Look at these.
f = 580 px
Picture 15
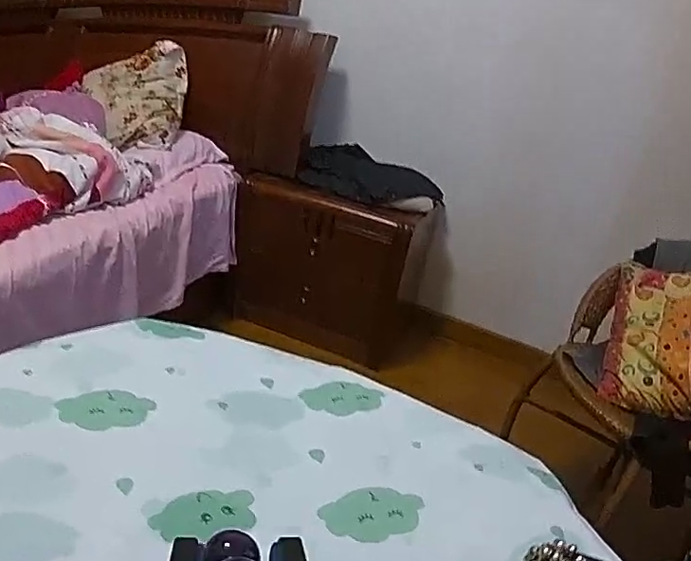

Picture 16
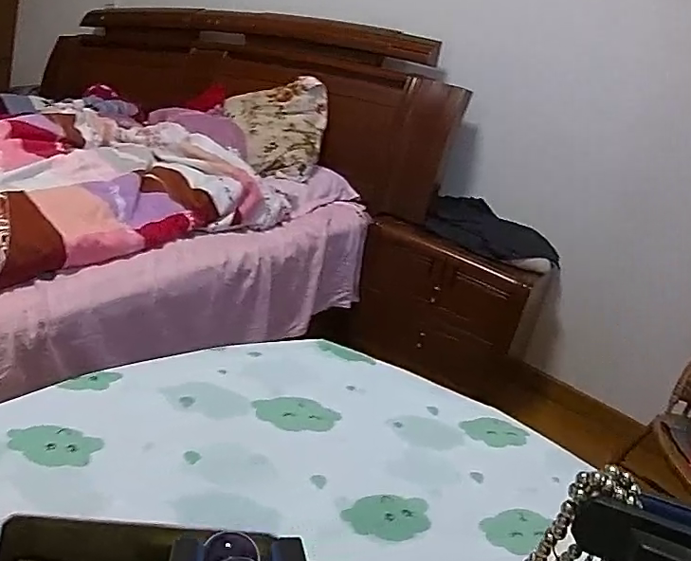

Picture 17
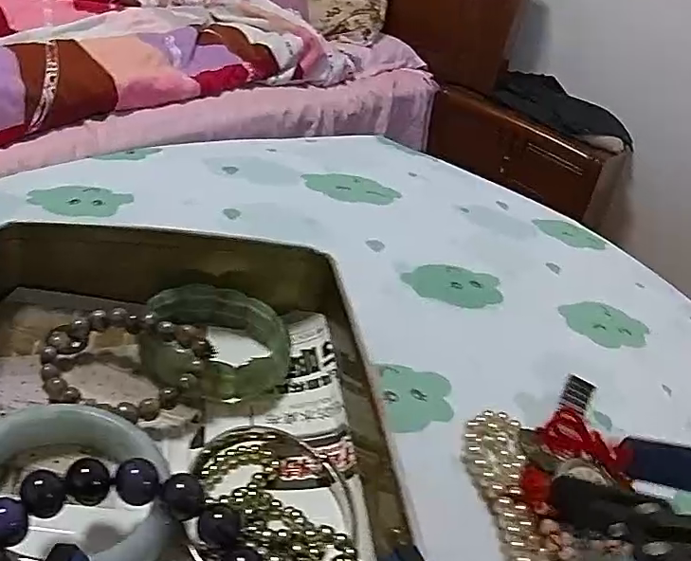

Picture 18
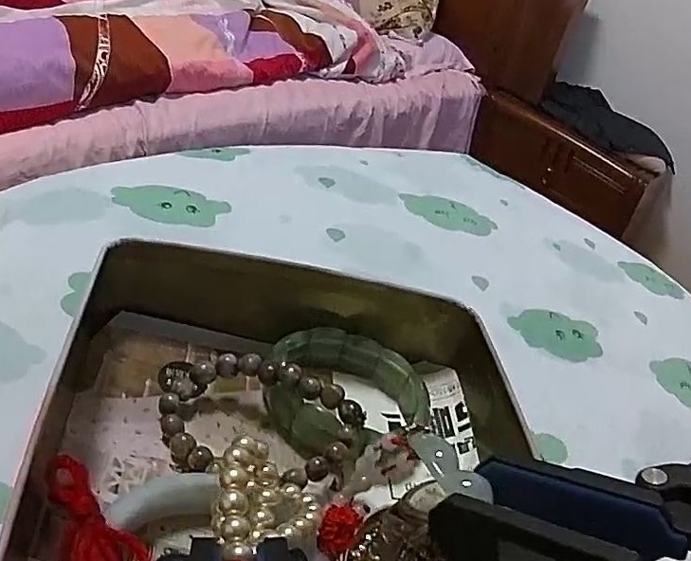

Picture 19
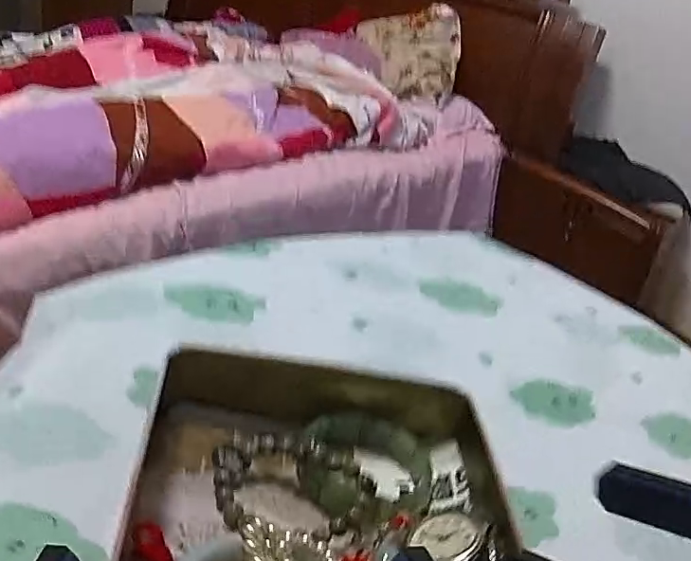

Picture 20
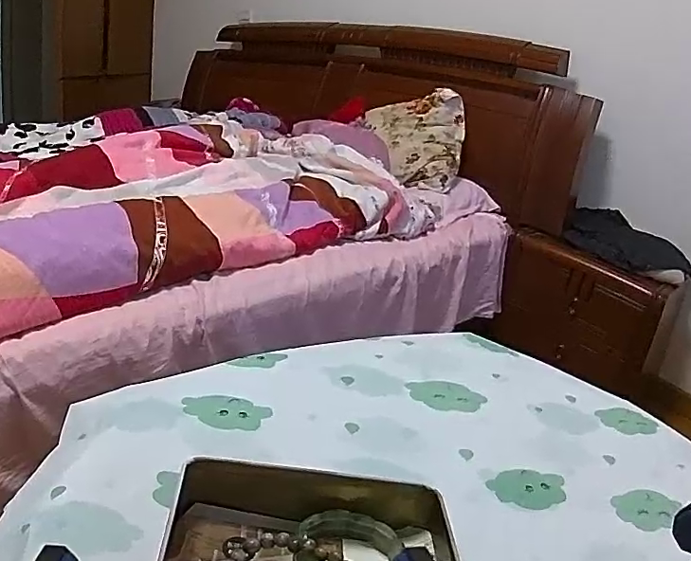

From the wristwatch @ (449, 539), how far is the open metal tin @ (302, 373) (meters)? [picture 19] 0.10 m
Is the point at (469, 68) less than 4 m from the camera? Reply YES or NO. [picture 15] YES
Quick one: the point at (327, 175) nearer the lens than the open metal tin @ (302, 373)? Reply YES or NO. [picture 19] NO
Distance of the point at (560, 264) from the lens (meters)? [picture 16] 1.89 m
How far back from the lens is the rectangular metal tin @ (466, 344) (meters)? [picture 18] 0.23 m
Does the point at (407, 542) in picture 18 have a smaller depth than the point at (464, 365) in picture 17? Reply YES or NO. YES
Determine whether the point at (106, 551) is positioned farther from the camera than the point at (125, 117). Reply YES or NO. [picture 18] NO
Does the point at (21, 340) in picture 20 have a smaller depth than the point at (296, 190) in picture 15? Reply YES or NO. YES
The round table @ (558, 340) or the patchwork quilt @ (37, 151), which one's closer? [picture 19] The round table
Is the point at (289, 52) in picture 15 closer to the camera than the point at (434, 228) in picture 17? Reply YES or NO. NO
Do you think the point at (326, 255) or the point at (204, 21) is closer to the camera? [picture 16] The point at (326, 255)
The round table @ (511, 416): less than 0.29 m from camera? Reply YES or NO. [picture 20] NO
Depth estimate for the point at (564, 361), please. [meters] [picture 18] 0.31 m
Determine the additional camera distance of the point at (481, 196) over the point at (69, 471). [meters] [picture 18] 0.31 m
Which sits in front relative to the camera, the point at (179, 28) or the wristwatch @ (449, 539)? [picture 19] The wristwatch @ (449, 539)
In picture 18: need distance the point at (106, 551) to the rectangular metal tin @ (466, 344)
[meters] 0.16 m
